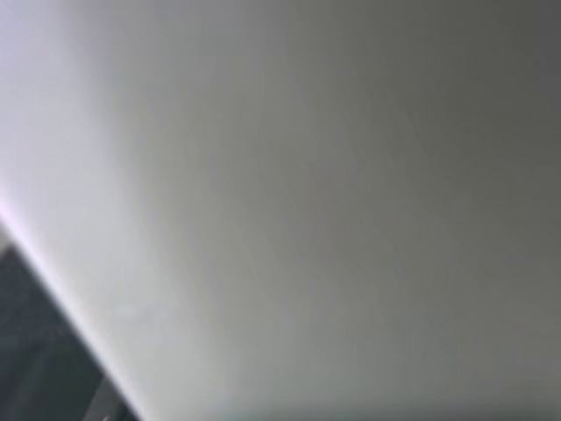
the point at (269, 21) depth value:
9.1 centimetres
the point at (526, 191) camera range:
10.6 centimetres
the point at (361, 181) depth (from camera):
10.7 centimetres
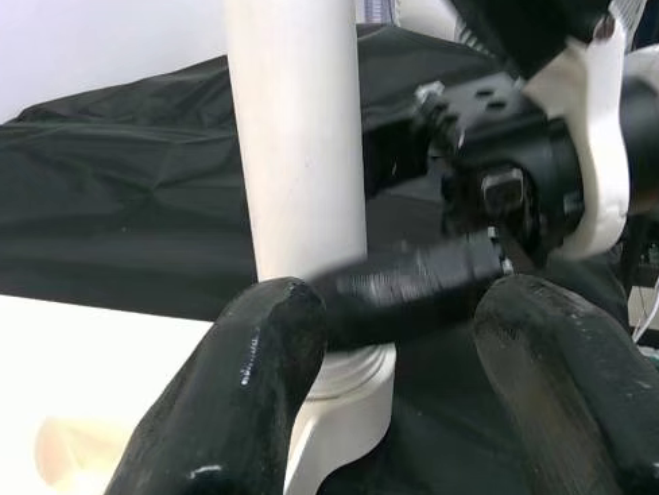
the point at (507, 14) depth value:
12.4 centimetres
the point at (396, 118) camera range:
17.9 centimetres
the point at (562, 412) depth (from camera):
6.5 centimetres
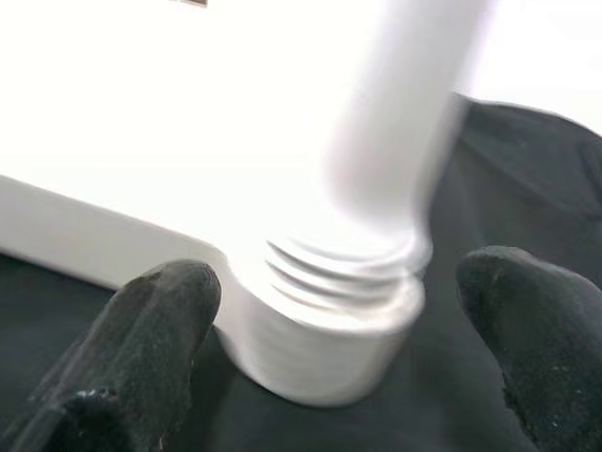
the point at (227, 261) depth value:
11.3 centimetres
the point at (159, 391) camera range:
6.8 centimetres
the point at (368, 384) depth (from camera):
12.6 centimetres
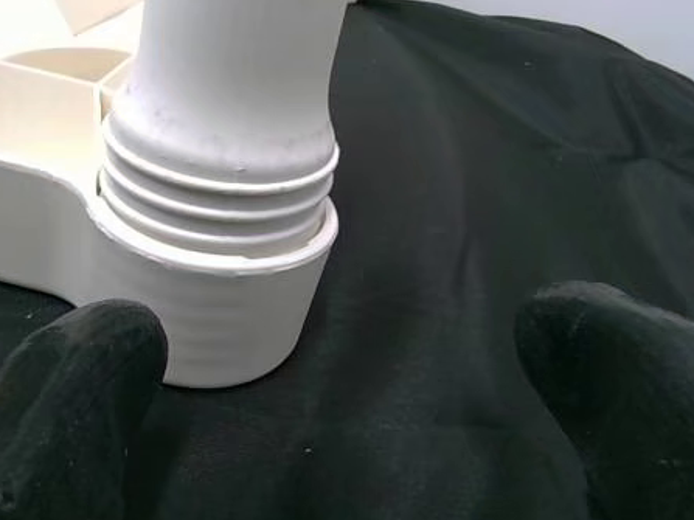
the point at (75, 177) depth value:
12.1 centimetres
the point at (157, 342) camera range:
9.6 centimetres
the point at (517, 478) depth (from camera):
13.3 centimetres
